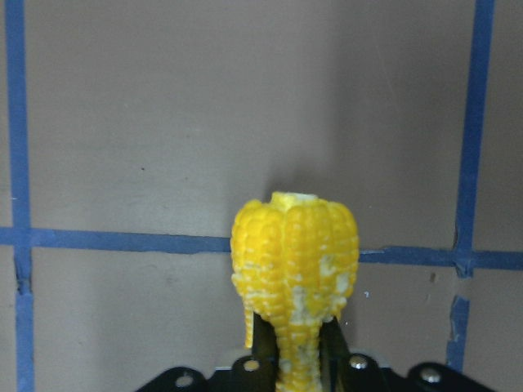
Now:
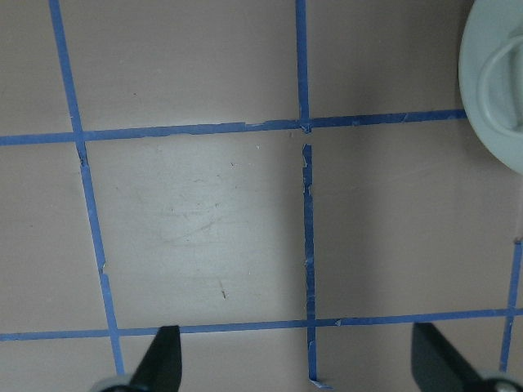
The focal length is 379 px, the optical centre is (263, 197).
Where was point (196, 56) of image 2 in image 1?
[272, 113]
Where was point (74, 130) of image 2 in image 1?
[16, 224]
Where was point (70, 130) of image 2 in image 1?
[8, 223]
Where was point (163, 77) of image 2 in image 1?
[203, 145]
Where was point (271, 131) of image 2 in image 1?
[396, 267]
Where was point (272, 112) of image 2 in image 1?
[403, 231]
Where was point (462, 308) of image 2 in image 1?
out of view
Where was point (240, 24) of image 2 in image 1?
[365, 63]
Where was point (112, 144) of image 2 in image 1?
[83, 258]
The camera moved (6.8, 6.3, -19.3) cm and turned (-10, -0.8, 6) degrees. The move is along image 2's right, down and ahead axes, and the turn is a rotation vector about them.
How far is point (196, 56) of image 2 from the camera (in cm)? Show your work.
Match in image 1: (272, 113)
Lens distortion: small
With the camera's turn undone = (272, 113) rotated by (10, 0.8, -6) degrees = (265, 39)
Parallax in x = 265 - 196 = 69 px
Pixels from centre = 265 - 263 = 2 px
Depth = (focal length × move right - pixels from centre × move ahead) / parallax = (379 × 6.8 - 2 × (-19.3)) / 69 = (2577.2 - (-38.6)) / 69 = 2615.8 / 69 = 37.9 cm
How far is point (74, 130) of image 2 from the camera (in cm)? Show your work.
Match in image 1: (16, 224)
Lens distortion: small
With the camera's turn undone = (16, 224) rotated by (10, 0.8, -6) degrees = (25, 183)
Parallax in y = 183 - 130 = 53 px
Pixels from centre = 183 - 197 = -14 px
Depth = (focal length × move down - pixels from centre × move ahead) / parallax = (379 × 6.3 - (-14) × (-19.3)) / 53 = (2387.7 - 270.2) / 53 = 2117.5 / 53 = 40.0 cm
